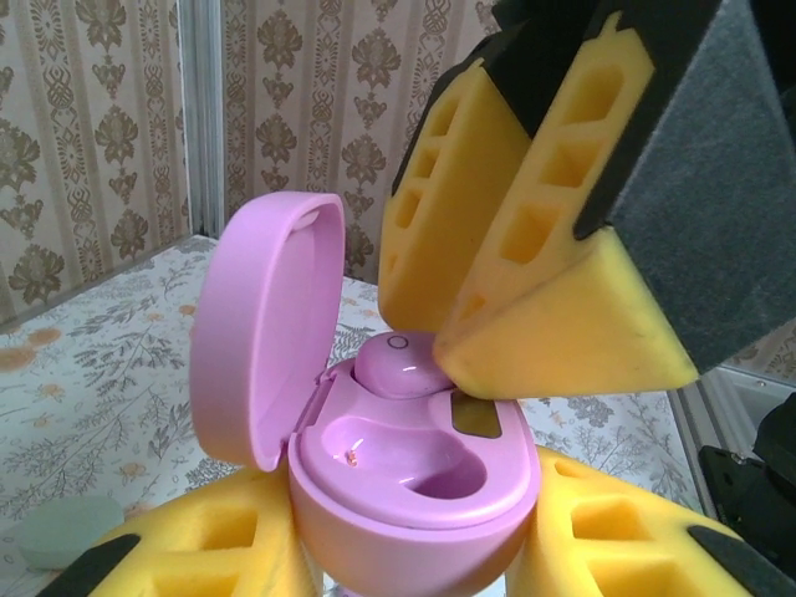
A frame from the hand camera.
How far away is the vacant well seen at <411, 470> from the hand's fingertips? Approximately 1.6 cm
